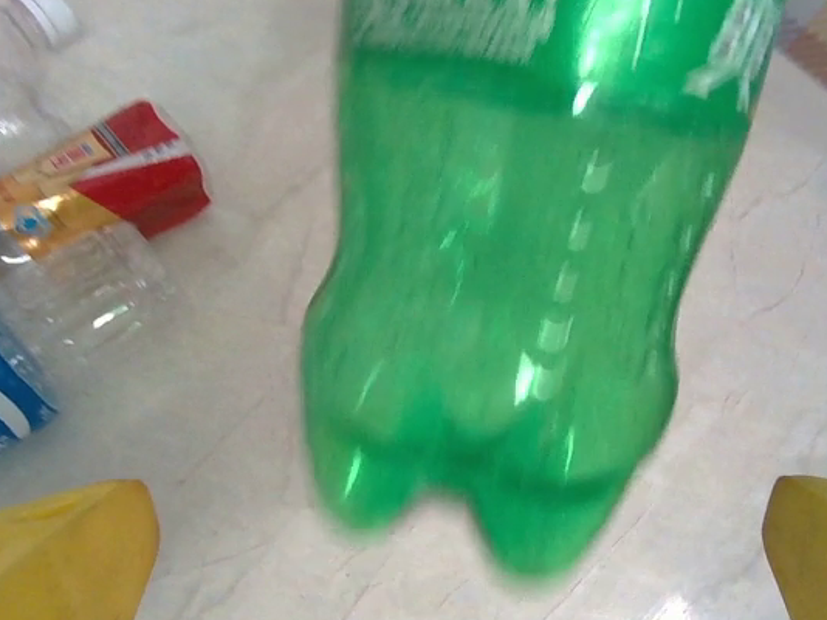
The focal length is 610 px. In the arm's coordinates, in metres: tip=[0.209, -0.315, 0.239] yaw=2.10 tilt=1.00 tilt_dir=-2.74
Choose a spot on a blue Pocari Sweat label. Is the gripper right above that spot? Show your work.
Blue Pocari Sweat label: at (6, 408)
Spot straight below the gripper: (360, 596)
Offset right in the image ≈ -0.151 m
Offset up in the image ≈ 0.063 m
Image right, in the arm's axes = (cos(yaw), sin(yaw)) = (cos(2.10), sin(2.10)) = (-0.505, 0.863)
Image up, in the arm's axes = (-sin(yaw), cos(yaw)) = (-0.863, -0.505)
Move = offset right * image right + offset up * image up = -0.151 * (-0.505, 0.863) + 0.063 * (-0.863, -0.505) = (0.022, -0.162) m
New position = tip + move = (0.209, -0.315) + (0.022, -0.162) = (0.231, -0.477) m
Distance to move = sqrt(0.022^2 + (-0.162)^2) = 0.163 m
Lined up (within 0.02 m)? 0.163 >= 0.02, so no
